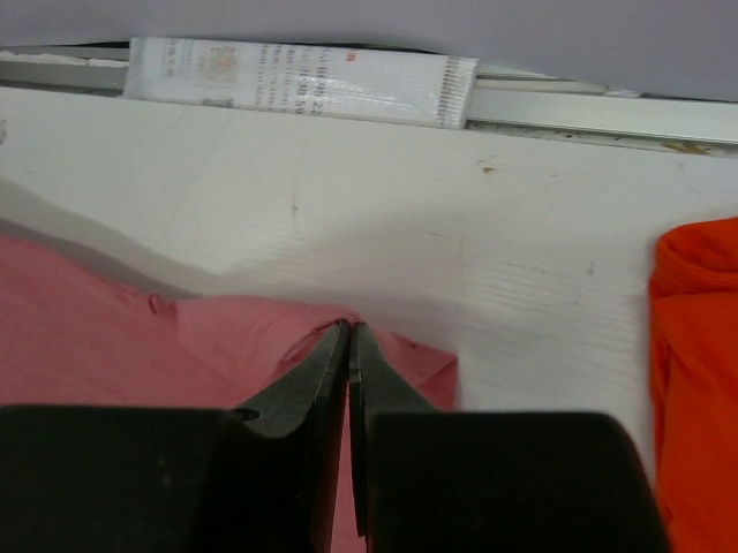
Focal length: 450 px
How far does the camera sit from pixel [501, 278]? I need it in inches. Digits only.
10.2
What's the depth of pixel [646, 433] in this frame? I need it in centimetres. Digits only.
22.7
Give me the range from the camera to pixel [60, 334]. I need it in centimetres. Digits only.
35.2
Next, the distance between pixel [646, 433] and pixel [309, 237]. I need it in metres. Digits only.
0.228
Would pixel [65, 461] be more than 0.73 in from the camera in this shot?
yes
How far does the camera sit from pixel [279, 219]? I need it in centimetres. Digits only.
32.3
